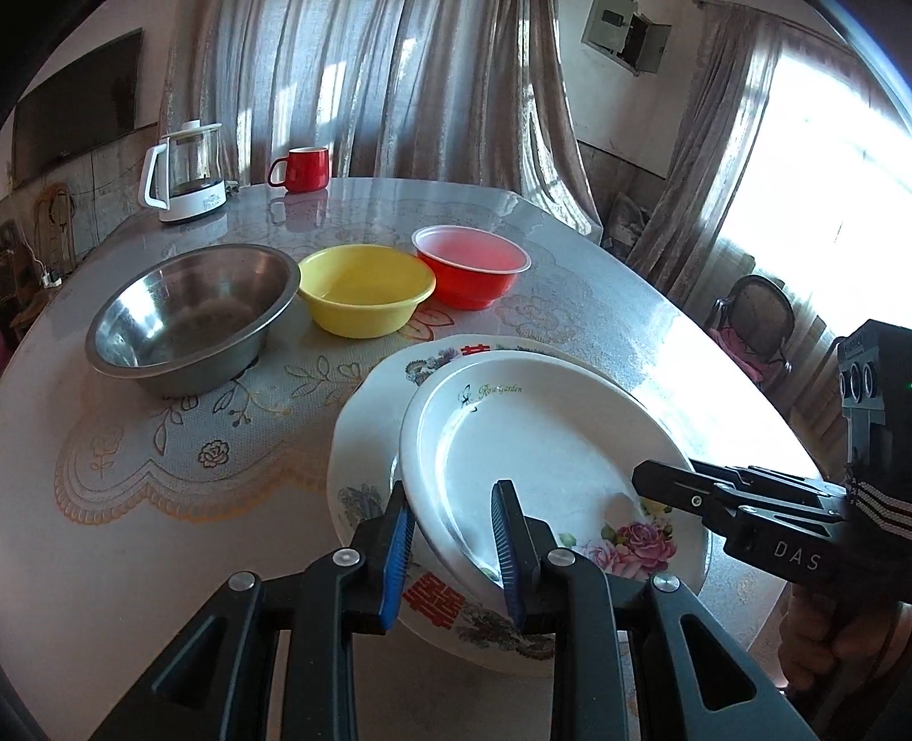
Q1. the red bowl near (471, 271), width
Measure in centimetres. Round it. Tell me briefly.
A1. Around 9 cm, I'd say.

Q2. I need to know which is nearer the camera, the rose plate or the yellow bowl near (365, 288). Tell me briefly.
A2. Going with the rose plate.

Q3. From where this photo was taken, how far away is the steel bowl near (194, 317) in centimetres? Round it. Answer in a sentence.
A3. The depth is 23 cm.

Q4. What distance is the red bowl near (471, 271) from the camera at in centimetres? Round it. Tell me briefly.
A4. Looks like 27 cm.

